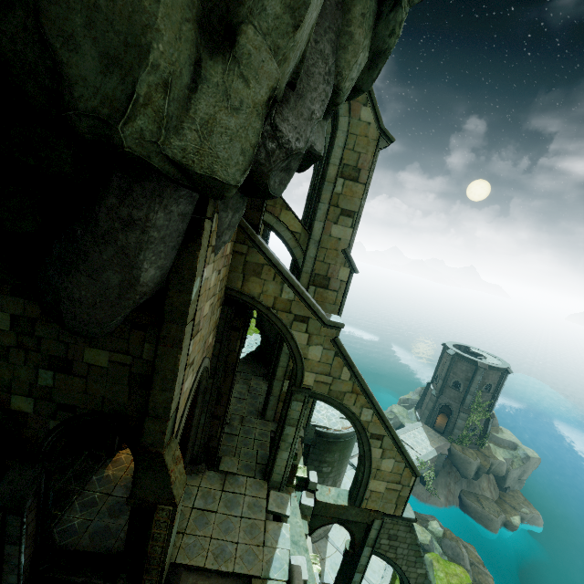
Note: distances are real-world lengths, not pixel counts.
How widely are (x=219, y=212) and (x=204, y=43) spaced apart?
319cm

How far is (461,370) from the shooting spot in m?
33.4

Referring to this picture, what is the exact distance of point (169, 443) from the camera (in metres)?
7.46

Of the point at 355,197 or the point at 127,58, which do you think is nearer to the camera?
the point at 127,58

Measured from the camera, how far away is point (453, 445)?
3212 cm

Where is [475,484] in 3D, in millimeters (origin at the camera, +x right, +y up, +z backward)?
(20101, -21098, -31922)

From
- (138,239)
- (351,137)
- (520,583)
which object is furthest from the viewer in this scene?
(520,583)

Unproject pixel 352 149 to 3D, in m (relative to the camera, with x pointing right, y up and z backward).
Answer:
(2.83, 6.66, -13.62)

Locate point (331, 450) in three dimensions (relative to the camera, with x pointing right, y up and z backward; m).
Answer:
(2.35, -9.36, -17.27)

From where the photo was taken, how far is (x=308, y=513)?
476 inches

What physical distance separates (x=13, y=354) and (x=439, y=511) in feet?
125

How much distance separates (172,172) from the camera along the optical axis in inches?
186

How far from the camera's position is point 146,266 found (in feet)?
18.6

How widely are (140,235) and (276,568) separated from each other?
10891 millimetres

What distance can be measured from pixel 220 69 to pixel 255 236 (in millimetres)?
5816

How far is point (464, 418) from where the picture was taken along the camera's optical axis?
32688 mm

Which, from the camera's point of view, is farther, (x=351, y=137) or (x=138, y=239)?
(x=351, y=137)

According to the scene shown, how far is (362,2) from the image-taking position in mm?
6480

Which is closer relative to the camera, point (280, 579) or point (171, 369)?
point (171, 369)

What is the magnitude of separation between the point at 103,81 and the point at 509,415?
9691 centimetres

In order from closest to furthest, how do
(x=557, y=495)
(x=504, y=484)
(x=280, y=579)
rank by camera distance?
1. (x=280, y=579)
2. (x=504, y=484)
3. (x=557, y=495)

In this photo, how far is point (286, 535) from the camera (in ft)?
34.2

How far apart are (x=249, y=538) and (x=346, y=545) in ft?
20.5
